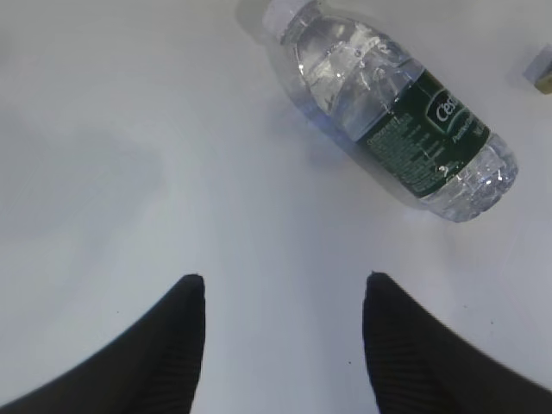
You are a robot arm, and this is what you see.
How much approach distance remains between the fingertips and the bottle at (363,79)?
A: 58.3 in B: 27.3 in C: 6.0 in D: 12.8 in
C
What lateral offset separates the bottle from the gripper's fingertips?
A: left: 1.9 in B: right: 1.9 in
B
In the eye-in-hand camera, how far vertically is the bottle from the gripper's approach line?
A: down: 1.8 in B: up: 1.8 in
B
